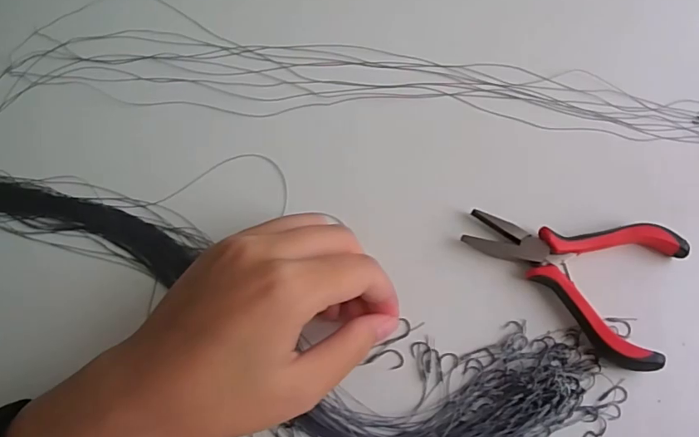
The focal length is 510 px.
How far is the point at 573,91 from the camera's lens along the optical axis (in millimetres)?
272

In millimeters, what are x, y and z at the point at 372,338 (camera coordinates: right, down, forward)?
(8, 49, 208)

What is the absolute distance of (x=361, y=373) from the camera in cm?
22.8

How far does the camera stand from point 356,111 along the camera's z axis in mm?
267

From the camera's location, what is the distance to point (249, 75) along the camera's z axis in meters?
0.28

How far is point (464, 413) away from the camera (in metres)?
0.22

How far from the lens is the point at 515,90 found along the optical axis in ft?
0.90

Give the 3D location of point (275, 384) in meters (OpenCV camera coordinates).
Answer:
(-0.029, 0.058, 0.175)

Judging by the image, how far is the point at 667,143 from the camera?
0.26 metres

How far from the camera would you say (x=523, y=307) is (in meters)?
0.23

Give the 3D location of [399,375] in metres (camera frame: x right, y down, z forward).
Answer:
(0.020, 0.072, 0.227)

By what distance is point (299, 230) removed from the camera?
209 millimetres
